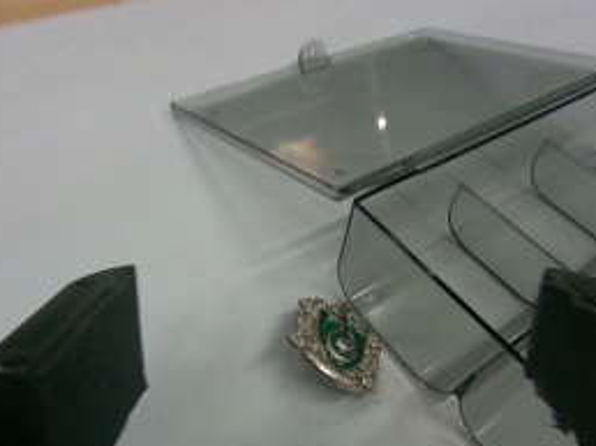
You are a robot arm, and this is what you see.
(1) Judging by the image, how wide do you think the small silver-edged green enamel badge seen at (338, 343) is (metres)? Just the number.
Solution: 0.038
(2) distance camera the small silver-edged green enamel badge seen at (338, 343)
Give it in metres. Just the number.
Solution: 0.164
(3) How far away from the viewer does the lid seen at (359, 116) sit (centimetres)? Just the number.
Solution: 25.9
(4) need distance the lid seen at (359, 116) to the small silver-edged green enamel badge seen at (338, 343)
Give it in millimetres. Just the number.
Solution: 143
